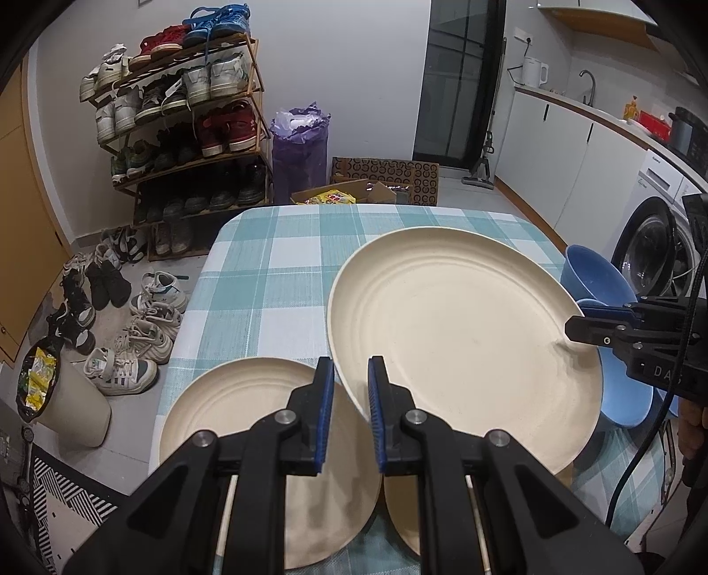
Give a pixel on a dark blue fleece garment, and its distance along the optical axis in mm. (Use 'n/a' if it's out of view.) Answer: n/a
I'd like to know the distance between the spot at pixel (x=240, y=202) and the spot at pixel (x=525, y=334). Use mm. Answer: 1000 mm.
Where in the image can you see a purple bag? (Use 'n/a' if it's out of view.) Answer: (x=301, y=151)
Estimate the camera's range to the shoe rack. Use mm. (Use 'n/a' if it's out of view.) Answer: 735 mm.
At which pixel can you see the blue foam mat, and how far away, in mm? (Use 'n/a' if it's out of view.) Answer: n/a
